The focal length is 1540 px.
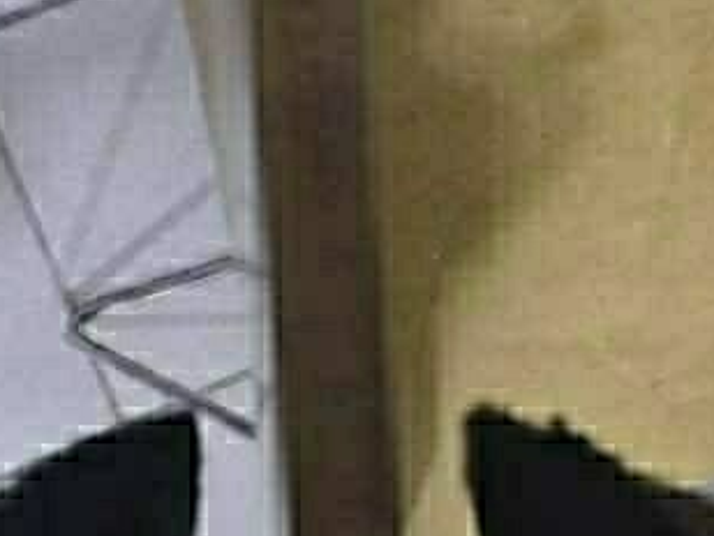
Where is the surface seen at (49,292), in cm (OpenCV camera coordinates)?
(-19.0, 1.5, 94.9)

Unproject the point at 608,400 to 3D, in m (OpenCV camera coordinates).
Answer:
(0.107, 0.057, 0.653)

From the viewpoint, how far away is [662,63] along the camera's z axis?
0.603m

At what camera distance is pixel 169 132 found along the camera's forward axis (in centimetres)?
92.6

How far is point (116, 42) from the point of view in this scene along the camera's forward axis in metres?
0.901

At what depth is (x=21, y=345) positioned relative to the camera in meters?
0.957

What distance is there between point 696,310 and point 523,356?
7.9cm

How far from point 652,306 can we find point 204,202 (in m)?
0.382

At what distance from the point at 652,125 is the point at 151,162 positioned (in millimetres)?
402

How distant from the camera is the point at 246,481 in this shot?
3.411 feet

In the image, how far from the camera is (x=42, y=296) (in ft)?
3.115

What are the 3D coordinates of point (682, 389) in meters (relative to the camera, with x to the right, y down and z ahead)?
(0.141, 0.052, 0.662)

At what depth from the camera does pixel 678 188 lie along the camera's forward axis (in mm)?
626

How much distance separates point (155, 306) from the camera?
3.189 feet

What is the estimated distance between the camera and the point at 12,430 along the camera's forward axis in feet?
3.209

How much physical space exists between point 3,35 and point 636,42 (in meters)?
0.424
